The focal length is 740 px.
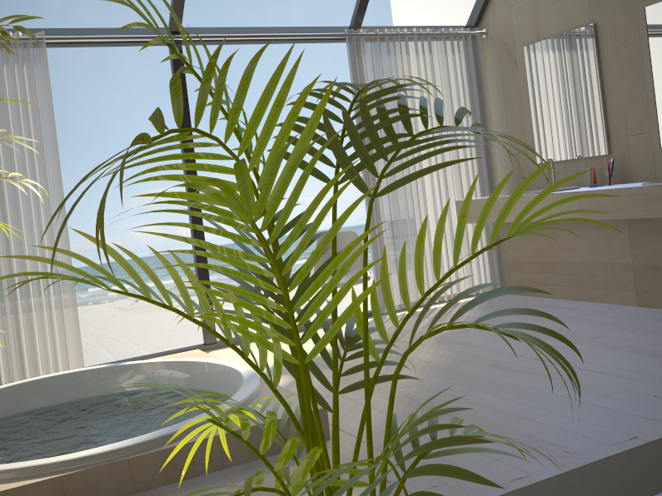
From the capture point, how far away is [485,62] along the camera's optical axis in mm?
5848

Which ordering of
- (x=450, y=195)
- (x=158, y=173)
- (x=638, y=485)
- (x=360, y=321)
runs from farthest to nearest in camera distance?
1. (x=158, y=173)
2. (x=450, y=195)
3. (x=638, y=485)
4. (x=360, y=321)

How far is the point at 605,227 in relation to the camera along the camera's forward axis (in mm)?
4871

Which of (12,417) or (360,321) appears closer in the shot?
(360,321)

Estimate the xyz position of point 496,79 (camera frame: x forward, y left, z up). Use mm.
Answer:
(5760, -1299, 1323)

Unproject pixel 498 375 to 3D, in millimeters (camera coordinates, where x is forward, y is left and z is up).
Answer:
(3503, -777, -592)

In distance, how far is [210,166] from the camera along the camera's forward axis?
1.00m

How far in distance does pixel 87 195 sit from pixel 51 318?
1065cm

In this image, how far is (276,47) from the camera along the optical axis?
1542 cm

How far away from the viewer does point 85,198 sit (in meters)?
14.4

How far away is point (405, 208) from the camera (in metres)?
5.46

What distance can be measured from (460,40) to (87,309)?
35.6 feet

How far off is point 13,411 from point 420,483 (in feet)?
7.60

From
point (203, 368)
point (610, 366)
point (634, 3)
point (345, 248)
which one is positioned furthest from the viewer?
point (634, 3)

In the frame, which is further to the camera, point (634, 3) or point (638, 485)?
point (634, 3)

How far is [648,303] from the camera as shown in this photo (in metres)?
4.67

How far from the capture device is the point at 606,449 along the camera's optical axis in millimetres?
2471

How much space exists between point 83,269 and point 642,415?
13.1m

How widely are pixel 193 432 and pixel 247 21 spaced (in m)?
14.9

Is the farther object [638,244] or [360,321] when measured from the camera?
[638,244]

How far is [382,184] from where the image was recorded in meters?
5.40

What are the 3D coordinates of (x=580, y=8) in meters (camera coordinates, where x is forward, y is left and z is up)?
(4.94, -1.68, 1.61)

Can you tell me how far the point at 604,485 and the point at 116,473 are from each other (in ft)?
5.17
